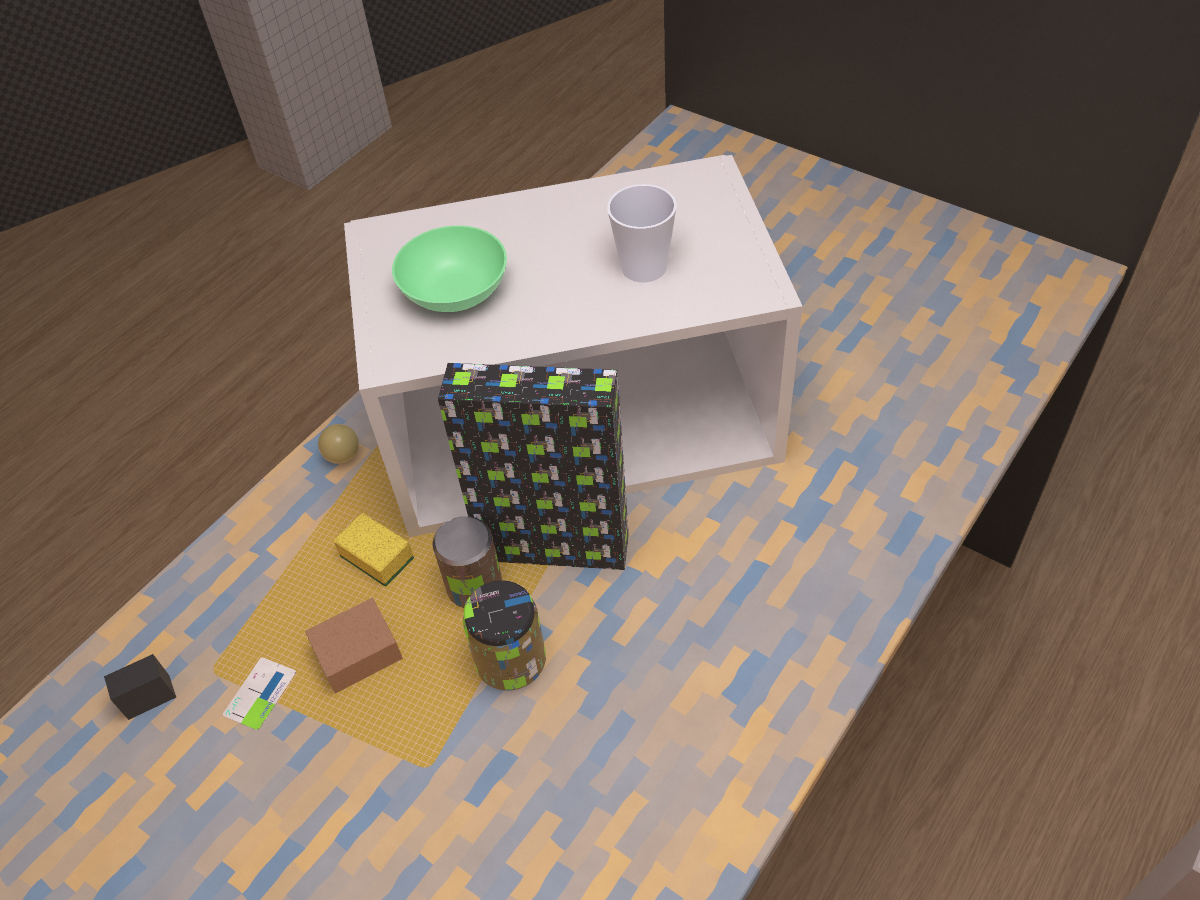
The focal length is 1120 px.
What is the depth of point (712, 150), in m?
2.019
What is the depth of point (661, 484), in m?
1.544
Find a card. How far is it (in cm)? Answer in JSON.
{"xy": [259, 693], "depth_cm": 138.2}
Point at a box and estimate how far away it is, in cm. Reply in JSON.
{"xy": [540, 460], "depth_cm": 130.0}
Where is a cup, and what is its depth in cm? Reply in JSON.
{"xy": [642, 243], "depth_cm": 131.2}
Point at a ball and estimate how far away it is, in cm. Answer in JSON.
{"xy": [338, 443], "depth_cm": 156.7}
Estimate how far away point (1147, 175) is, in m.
1.646
